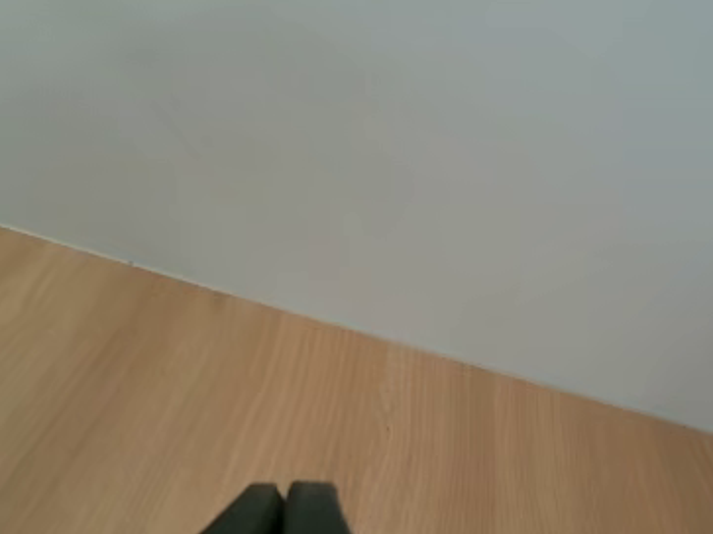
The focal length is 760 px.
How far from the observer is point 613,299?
1.744 feet

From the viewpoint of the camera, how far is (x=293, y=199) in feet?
1.734

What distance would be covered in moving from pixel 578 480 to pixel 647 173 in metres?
0.205

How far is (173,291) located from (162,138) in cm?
11.2

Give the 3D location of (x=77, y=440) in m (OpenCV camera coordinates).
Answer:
(-0.155, 0.097, 0.421)

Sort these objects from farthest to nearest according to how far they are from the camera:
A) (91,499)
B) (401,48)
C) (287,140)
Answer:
(287,140) > (401,48) > (91,499)

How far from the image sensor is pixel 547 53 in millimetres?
457

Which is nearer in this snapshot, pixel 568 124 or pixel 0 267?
pixel 568 124

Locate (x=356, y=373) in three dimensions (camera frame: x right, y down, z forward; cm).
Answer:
(0.0, 7.5, 53.2)

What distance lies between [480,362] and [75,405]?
289mm

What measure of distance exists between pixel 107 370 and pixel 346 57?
24.3 centimetres

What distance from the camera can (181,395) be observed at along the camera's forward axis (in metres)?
0.471

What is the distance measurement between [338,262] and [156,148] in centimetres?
14.7

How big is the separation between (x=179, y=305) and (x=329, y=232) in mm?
119

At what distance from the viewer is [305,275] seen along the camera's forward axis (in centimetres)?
55.7

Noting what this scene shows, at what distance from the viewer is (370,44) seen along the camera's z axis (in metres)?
0.468

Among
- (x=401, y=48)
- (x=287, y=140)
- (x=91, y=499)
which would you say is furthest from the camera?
(x=287, y=140)

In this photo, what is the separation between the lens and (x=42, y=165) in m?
0.545

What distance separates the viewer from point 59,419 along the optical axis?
0.432 metres

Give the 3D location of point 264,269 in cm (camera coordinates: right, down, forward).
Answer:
(-6.7, 0.3, 56.1)

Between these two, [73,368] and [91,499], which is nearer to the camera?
[91,499]

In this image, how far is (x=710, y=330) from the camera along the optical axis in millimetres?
533

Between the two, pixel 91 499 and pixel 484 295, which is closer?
pixel 91 499
